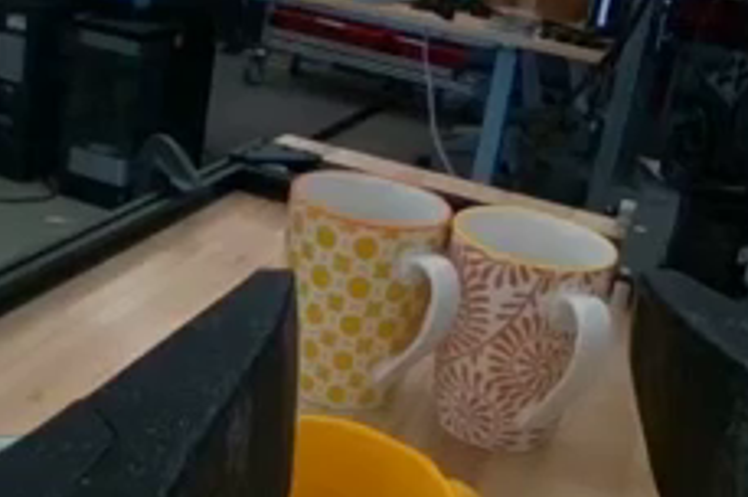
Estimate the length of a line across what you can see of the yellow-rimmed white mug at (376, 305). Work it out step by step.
Physical size ≈ 12.1 cm
Opposite edges: (364, 173), (386, 398)
Size in pixels = √((386 − 364)² + (398 − 173)²) = 226 px
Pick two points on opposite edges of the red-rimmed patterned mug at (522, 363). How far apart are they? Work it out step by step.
Physical size ≈ 12.3 cm
Opposite edges: (513, 448), (540, 214)
Size in pixels = √((540 − 513)² + (448 − 214)²) = 236 px
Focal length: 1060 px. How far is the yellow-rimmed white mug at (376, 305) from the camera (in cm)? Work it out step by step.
Distance from the camera = focal length × physical size ÷ size in pixels = 1060 × 12.1 ÷ 226 = 56.8 cm
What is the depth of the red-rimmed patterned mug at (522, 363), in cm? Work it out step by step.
Distance from the camera = focal length × physical size ÷ size in pixels = 1060 × 12.3 ÷ 236 = 55.2 cm
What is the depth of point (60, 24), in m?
3.609
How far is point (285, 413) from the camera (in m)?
0.096
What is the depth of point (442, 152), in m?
4.440
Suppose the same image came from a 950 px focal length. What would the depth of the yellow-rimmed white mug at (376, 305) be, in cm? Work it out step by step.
Distance from the camera = focal length × physical size ÷ size in pixels = 950 × 12.1 ÷ 226 = 50.9 cm
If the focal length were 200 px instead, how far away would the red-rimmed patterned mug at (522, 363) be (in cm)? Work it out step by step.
Distance from the camera = focal length × physical size ÷ size in pixels = 200 × 12.3 ÷ 236 = 10.4 cm
